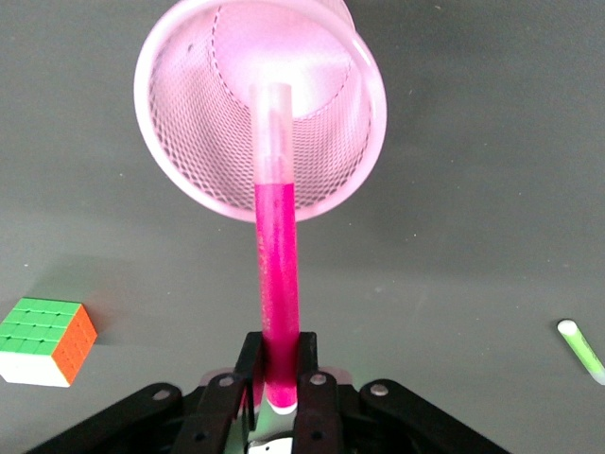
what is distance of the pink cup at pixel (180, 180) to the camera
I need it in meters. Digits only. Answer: 0.149
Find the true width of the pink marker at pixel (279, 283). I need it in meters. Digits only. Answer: 0.015
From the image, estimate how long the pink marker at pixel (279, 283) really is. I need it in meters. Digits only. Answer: 0.133
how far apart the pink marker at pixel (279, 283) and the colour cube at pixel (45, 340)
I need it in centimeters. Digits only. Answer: 31.2
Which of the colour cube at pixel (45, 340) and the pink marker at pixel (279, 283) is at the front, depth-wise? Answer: pink marker
